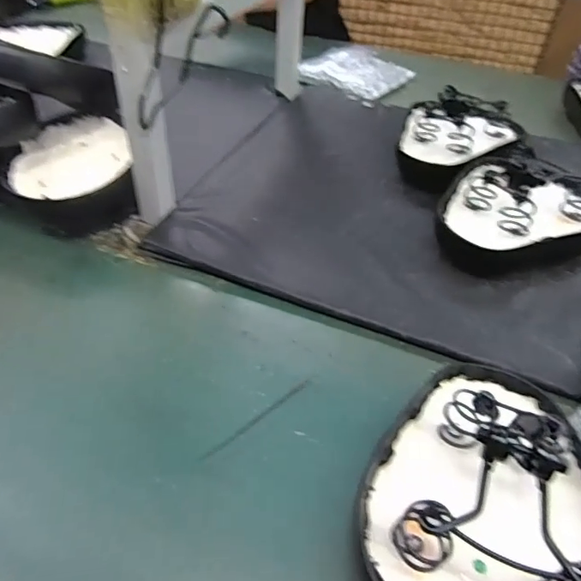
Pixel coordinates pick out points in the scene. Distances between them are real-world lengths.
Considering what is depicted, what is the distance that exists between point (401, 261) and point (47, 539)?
0.527m

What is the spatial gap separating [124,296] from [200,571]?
358 mm

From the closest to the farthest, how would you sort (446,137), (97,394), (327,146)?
(97,394) → (446,137) → (327,146)

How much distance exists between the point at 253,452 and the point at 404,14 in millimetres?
2173

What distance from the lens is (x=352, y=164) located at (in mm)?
926

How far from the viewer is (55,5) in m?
1.518

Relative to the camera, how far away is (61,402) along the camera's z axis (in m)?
0.585

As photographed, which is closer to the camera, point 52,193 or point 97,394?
point 97,394

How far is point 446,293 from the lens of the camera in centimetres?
67.9

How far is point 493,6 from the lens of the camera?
6.592ft

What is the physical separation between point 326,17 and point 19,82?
106.7cm

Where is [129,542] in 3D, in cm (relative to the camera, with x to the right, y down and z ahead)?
(-15.2, 23.5, 48.1)

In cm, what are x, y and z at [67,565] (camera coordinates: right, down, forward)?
(-20.1, 24.5, 46.0)

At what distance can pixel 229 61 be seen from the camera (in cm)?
136.7

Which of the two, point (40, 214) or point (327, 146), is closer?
point (40, 214)

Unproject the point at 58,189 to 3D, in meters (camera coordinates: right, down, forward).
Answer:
(-0.344, -0.152, 0.721)

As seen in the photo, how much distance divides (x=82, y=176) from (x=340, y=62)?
743 mm

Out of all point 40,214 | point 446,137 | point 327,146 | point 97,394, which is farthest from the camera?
point 327,146

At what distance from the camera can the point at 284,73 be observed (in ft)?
3.520

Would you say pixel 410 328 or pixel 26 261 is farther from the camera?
pixel 26 261

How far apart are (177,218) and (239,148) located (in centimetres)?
26.0

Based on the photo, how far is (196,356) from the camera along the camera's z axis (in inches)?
24.51

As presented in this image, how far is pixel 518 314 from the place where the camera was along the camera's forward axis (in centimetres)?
66.6
